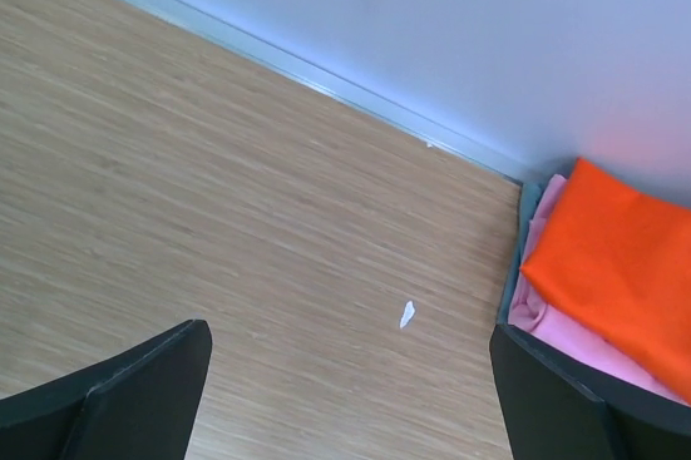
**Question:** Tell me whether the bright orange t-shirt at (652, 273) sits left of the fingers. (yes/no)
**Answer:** No.

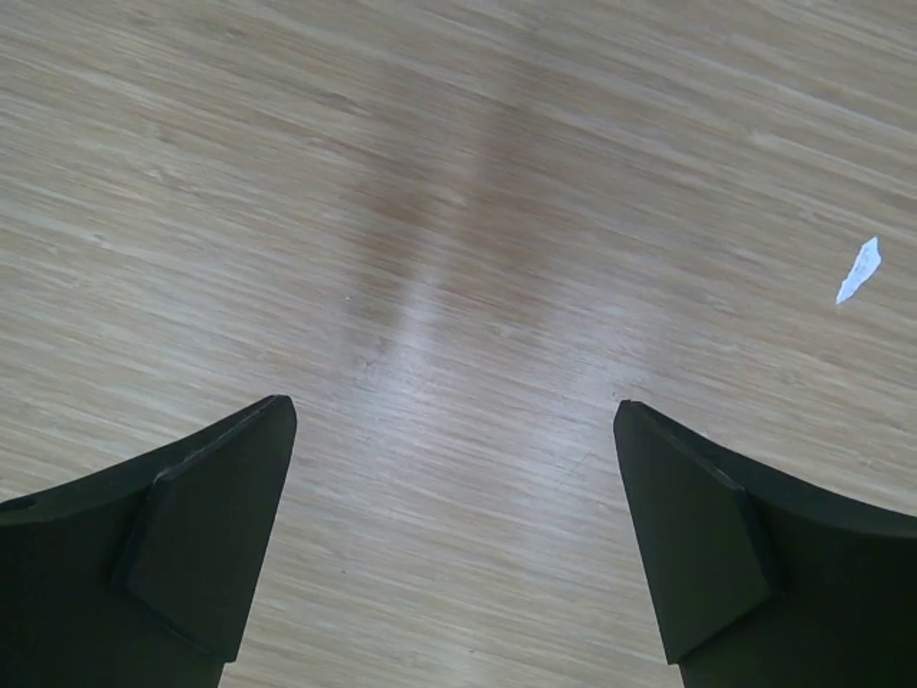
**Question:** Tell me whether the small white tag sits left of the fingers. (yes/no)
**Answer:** No.

